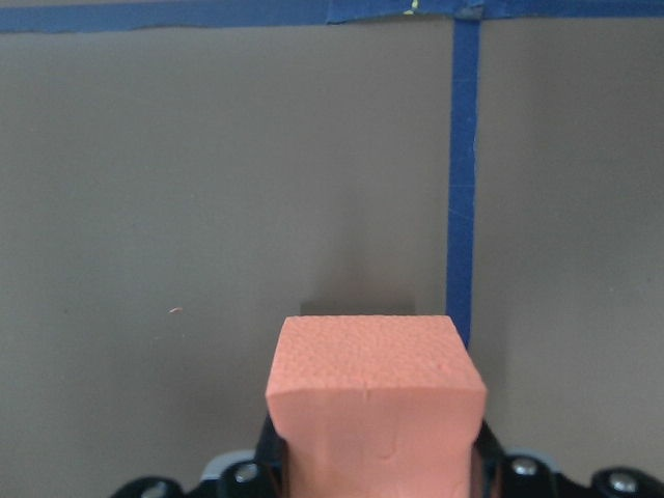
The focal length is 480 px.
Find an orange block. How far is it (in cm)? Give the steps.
Location: (377, 398)
Opposite edges: (269, 407), (483, 407)
Apparent size = 483 − 269 = 214 px
Actual size ≈ 5.6 cm
Depth = focal length × actual size ÷ apparent size = 480 × 5.6 ÷ 214 = 12.6 cm
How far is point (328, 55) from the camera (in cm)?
17.5
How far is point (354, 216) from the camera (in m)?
0.183
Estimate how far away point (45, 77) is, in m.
0.179
